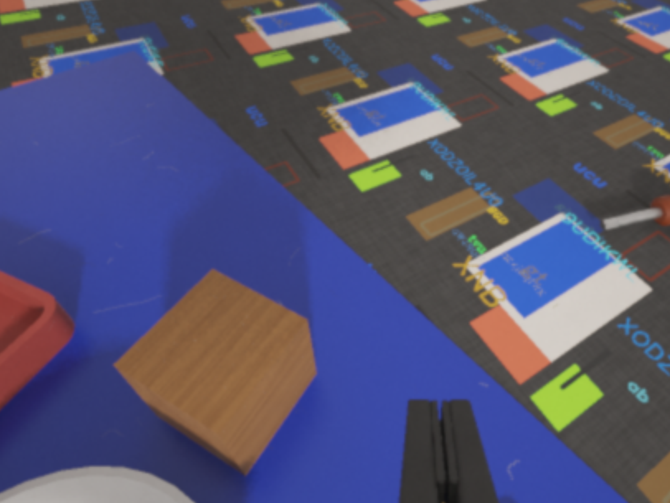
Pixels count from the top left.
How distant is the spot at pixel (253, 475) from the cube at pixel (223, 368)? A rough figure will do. About 6 cm
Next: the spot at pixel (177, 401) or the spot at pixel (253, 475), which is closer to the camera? The spot at pixel (177, 401)
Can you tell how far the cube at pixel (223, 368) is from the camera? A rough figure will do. About 20 cm
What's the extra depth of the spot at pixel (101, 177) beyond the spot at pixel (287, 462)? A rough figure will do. About 12 cm
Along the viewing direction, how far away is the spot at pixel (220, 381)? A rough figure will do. About 19 cm
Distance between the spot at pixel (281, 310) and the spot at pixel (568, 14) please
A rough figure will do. About 51 cm
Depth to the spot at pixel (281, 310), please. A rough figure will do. About 21 cm
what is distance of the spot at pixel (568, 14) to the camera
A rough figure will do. About 50 cm
